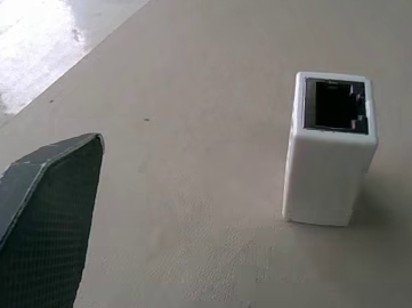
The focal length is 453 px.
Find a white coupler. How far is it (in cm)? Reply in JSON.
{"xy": [331, 145], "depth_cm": 9.4}
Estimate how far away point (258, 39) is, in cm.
17.4
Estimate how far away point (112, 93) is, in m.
0.16
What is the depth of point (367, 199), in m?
0.12
